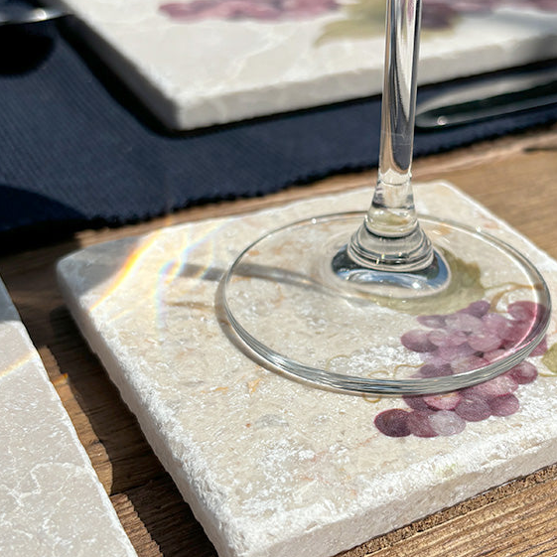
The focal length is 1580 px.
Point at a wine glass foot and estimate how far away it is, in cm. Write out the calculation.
Position in the image: (385, 309)
Endpoints: (218, 300), (546, 318)
Apparent size = sqrt((546 - 218)^2 + (318 - 300)^2) = 328 px
Real size: about 7.1 cm
Depth = focal length * real size / apparent size = 1580 * 7.1 / 328 = 34.2 cm
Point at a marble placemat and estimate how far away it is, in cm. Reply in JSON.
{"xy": [348, 5], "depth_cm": 48.8}
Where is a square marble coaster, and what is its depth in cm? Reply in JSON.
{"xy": [337, 441], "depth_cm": 31.4}
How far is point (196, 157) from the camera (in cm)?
41.9
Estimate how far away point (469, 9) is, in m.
0.489
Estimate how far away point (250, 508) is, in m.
0.300
